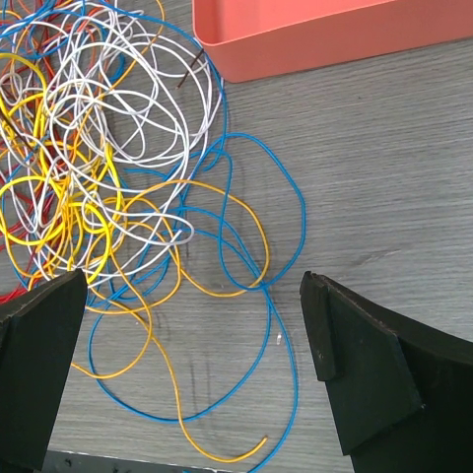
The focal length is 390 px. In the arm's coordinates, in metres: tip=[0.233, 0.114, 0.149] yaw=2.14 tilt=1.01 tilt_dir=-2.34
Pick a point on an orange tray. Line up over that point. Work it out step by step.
Orange tray: pixel (252, 38)
Where the gripper would land: (259, 277)
Gap right in the picture: about 0.008 m
Gap up in the picture: about 0.142 m
Picture right, in the arm's axes = (cos(yaw), sin(yaw)) = (cos(2.14), sin(2.14)) = (-0.539, 0.842)
Picture up, in the arm's axes = (-sin(yaw), cos(yaw)) = (-0.842, -0.539)
Move = gap right * picture right + gap up * picture up = 0.008 * (-0.539, 0.842) + 0.142 * (-0.842, -0.539) = (-0.124, -0.070) m
New position = tip + move = (0.233, 0.114) + (-0.124, -0.070) = (0.109, 0.044) m
Length of the move = sqrt((-0.124)^2 + (-0.070)^2) = 0.142 m
Lined up already (within 0.02 m)? 0.142 >= 0.02, so no
